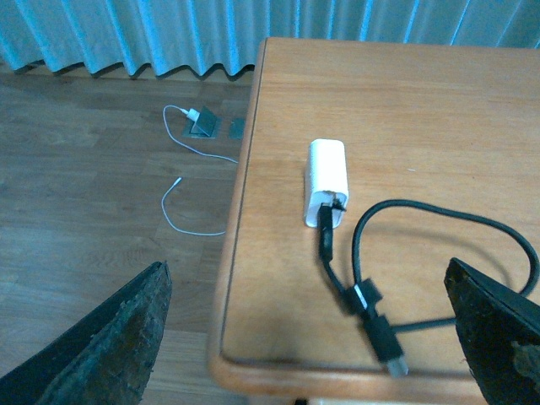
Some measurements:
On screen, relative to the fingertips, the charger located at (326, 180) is higher.
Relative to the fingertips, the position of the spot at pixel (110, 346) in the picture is lower.
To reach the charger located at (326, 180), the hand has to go right.
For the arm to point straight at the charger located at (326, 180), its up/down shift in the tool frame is 2.1 centimetres down.
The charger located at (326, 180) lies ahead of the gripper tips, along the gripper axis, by 11.1 centimetres.
